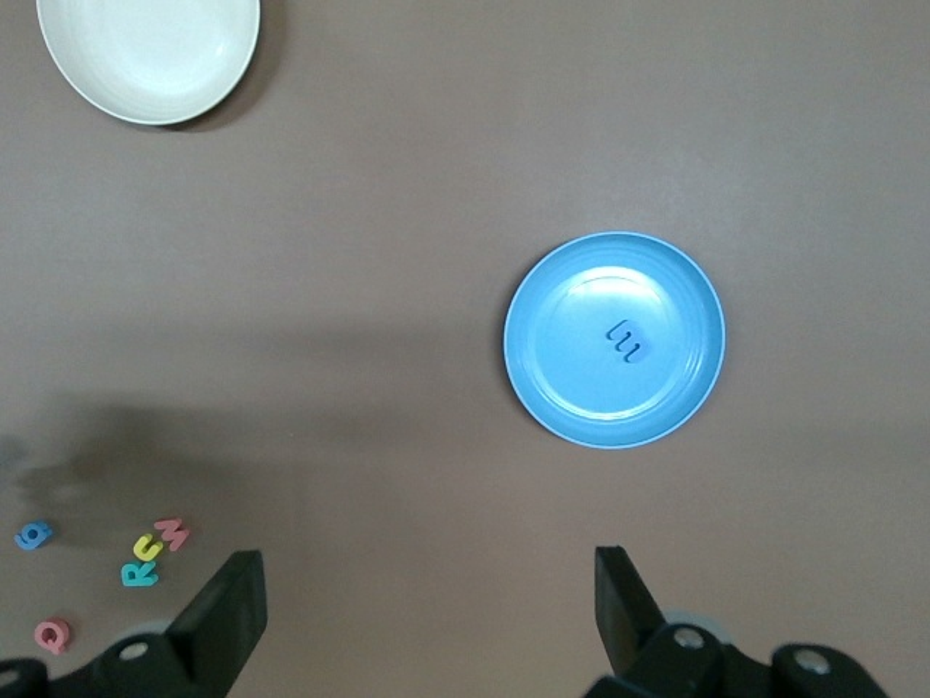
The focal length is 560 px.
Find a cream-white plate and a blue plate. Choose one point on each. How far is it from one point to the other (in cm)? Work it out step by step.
Cream-white plate: at (153, 61), depth ≈ 51.6 cm
Blue plate: at (615, 335), depth ≈ 52.0 cm
Gap across the image ≈ 49.7 cm
Depth gap = 52.0 − 51.6 = 0.4 cm
Total distance = √(gap across the image² + depth gap²) = √(49.7² + 0.4²) = 49.7 cm
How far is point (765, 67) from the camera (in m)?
0.488
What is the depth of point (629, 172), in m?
0.507
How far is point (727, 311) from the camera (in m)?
0.519
